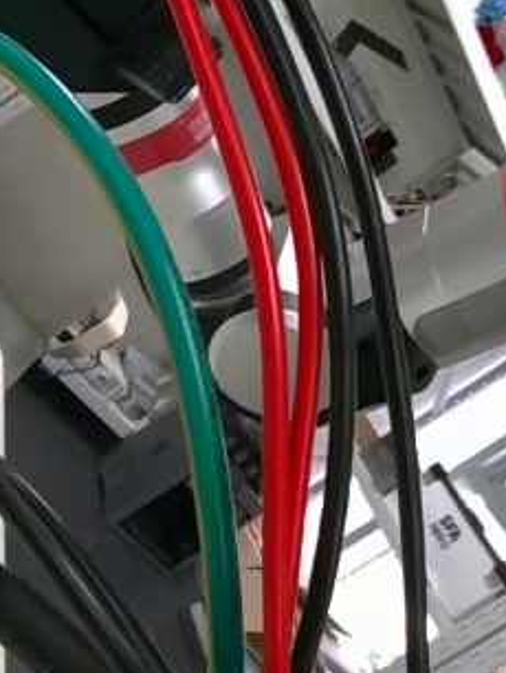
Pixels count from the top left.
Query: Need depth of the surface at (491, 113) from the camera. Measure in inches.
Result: 122
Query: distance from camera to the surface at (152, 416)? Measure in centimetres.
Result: 320
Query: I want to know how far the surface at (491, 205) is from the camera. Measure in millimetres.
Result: 470
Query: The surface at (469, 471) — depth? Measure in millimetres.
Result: 4519
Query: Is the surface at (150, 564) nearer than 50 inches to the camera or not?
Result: No.
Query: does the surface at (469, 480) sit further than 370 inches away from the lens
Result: No.
